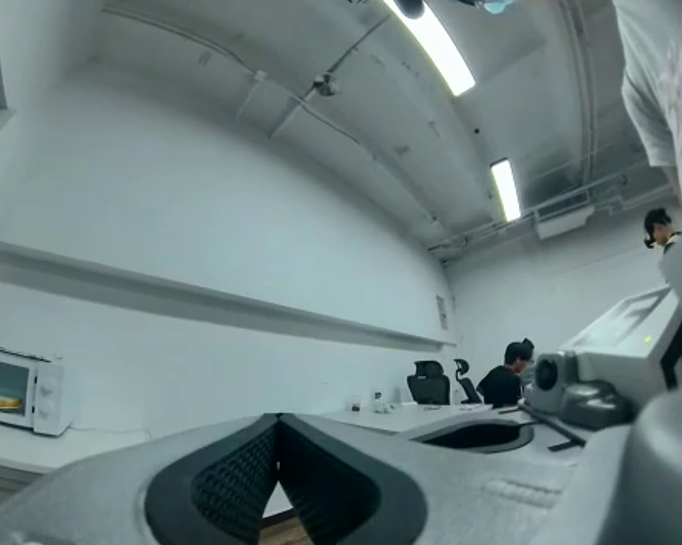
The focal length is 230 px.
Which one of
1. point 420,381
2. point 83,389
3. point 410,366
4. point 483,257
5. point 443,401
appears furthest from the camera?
point 483,257

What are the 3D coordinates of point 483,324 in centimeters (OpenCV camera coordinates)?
(270.4, 90.1, 415.5)

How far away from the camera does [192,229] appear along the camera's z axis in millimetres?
1131

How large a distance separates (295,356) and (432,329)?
253.5cm

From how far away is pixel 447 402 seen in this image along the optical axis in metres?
2.104

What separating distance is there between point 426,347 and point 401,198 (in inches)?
84.80

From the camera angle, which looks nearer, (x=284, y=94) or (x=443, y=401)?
(x=284, y=94)

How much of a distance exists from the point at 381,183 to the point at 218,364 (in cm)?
270.2

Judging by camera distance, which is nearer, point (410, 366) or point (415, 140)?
point (415, 140)

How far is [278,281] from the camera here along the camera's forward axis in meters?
1.490

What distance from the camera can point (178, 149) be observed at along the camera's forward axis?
120.8 centimetres

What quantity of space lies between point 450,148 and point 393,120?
841 mm

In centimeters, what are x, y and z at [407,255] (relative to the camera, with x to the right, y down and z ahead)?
(98.1, -25.4, 347.5)

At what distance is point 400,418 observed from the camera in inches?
57.33

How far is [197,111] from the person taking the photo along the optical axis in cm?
142.2

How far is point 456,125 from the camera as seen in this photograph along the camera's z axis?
2.388 m

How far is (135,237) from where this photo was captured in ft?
2.843

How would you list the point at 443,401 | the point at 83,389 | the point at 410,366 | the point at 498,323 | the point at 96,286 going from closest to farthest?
the point at 83,389
the point at 96,286
the point at 443,401
the point at 410,366
the point at 498,323

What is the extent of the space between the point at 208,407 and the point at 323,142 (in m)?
2.507

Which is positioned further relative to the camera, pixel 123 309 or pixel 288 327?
pixel 288 327

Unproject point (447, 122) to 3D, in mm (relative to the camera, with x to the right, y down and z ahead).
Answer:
(1216, -1640, 2353)

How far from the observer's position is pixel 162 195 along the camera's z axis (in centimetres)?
103.9

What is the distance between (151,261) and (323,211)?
1.565m
